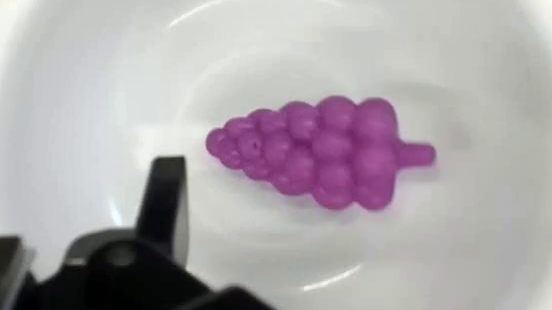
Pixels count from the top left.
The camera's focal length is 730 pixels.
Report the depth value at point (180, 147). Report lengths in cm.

That's 30.8 centimeters.

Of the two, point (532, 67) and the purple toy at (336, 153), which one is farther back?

Probably the purple toy at (336, 153).

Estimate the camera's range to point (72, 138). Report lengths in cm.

Roughly 28.4 centimeters.

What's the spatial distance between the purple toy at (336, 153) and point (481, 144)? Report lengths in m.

0.055 meters

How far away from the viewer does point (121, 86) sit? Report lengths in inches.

Around 11.6 inches.

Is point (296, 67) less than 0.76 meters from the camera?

Yes.

